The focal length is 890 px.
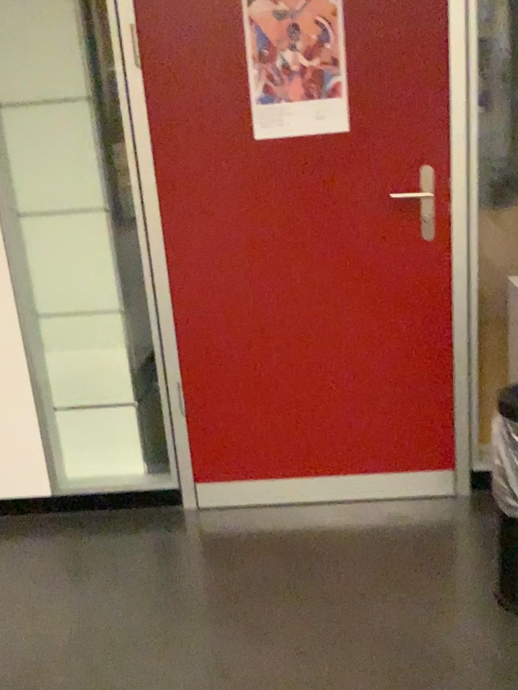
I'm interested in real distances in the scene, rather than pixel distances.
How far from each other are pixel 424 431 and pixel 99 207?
1351 mm

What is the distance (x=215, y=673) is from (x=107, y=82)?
1.86 metres

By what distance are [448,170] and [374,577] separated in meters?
1.29

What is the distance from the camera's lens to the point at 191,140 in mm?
2867

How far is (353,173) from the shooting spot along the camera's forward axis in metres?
2.85

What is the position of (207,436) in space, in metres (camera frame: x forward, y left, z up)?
(3.13, 0.18, -0.32)

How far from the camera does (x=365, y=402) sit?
10.0 feet

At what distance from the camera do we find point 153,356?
3.15m

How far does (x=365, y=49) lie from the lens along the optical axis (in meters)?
2.75

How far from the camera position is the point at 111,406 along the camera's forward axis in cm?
324

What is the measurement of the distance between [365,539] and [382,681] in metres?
0.76

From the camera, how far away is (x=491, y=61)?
9.26 feet

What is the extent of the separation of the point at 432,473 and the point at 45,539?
1.37 meters

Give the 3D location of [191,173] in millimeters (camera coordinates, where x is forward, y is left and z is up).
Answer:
(2896, 216, 545)

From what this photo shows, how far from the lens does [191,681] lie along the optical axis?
7.25 ft

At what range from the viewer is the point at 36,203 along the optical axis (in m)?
3.07

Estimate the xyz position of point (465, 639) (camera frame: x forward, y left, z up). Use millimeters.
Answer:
(2265, -540, -770)

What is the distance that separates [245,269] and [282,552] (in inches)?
36.8
